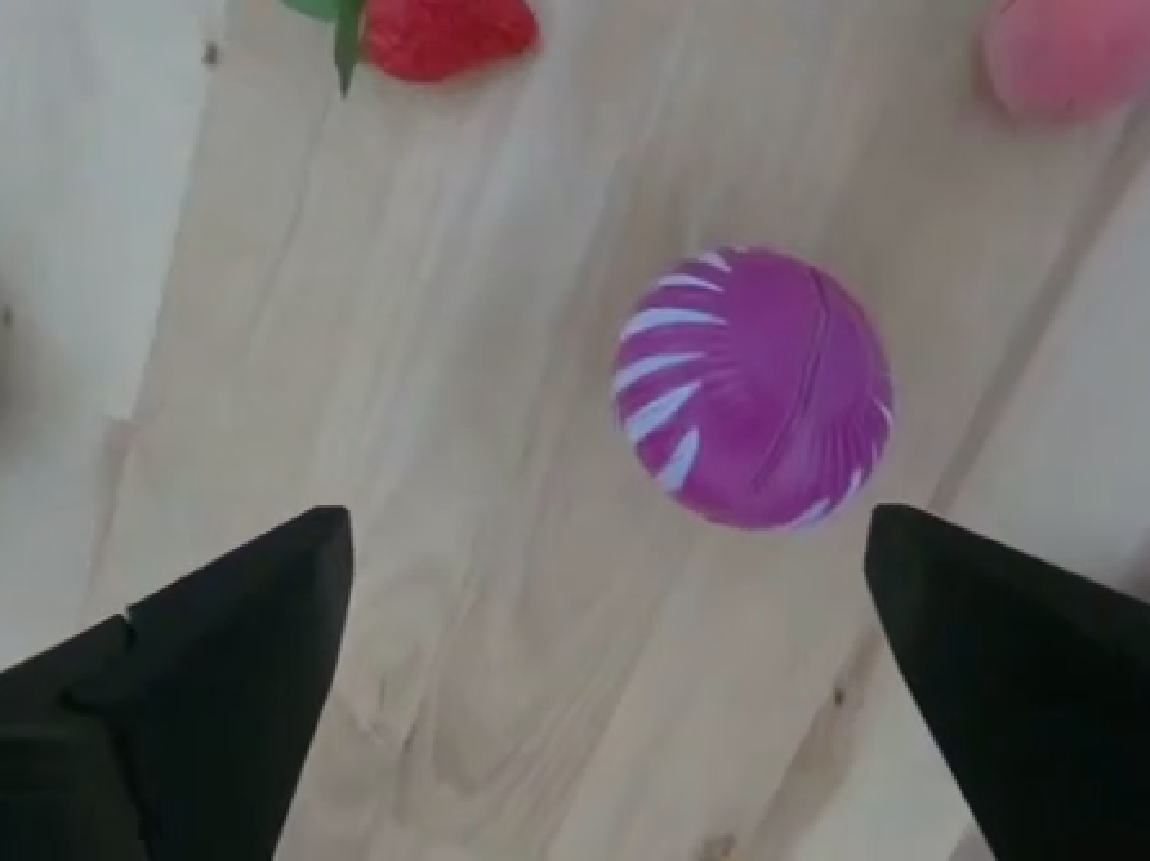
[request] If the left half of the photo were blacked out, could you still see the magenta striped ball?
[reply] yes
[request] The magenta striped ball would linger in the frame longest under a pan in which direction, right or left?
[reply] right
